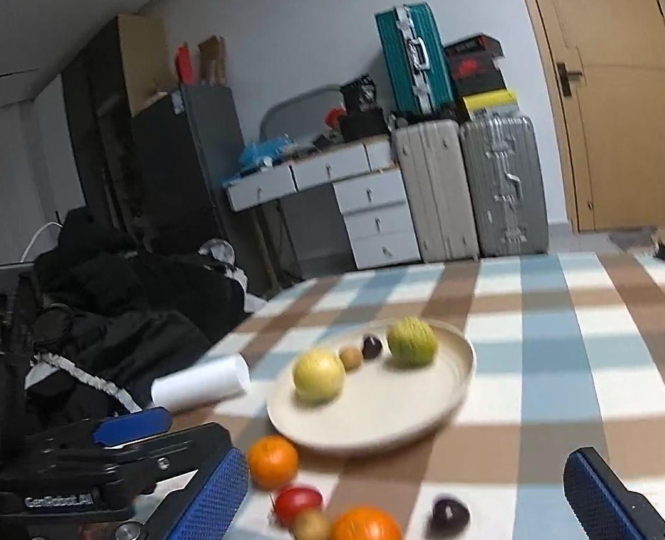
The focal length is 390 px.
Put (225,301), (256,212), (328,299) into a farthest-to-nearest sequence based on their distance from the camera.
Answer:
(256,212), (225,301), (328,299)

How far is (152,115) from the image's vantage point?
210.1 centimetres

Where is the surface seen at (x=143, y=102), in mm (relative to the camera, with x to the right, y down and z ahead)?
(-1346, -1208, 2269)

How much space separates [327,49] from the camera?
2146 millimetres

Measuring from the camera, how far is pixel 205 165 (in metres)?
2.118

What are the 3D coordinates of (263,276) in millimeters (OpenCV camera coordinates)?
(-444, 30, 2454)

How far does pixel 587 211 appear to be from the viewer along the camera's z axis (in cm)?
193.3

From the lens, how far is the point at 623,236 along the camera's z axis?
177.2 centimetres

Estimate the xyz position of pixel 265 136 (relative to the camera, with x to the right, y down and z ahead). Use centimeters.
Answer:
(-46.1, -89.1, 242.3)

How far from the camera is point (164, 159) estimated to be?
2173 mm

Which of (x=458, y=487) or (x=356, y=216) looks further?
(x=356, y=216)

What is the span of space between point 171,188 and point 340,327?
2.080 meters

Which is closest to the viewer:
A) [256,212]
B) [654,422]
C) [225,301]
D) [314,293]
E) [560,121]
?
[654,422]

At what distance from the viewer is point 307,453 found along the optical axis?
0.964 feet

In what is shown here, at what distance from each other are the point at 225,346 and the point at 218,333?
285mm

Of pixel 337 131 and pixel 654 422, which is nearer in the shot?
pixel 654 422

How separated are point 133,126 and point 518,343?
2.604 metres

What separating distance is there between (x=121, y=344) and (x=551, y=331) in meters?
0.773

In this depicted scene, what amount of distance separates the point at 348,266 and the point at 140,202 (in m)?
1.600

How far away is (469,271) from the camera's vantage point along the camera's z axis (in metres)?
0.587

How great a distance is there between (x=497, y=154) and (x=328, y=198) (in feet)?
3.602

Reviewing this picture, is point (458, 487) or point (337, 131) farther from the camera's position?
point (337, 131)

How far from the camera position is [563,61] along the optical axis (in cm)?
169.6
